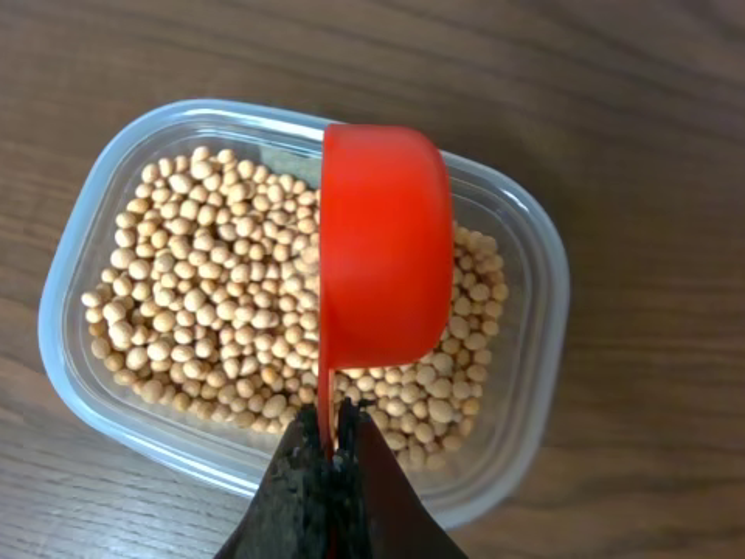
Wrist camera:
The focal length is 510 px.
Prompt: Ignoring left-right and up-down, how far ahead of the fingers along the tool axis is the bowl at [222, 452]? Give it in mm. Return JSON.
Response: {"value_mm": 50}

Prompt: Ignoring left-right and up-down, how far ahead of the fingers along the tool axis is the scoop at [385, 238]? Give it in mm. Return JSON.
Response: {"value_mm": 22}

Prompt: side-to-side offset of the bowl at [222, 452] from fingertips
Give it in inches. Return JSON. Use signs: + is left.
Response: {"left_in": 1.2}

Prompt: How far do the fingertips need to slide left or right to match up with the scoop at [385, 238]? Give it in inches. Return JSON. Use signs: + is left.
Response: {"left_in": -0.5}

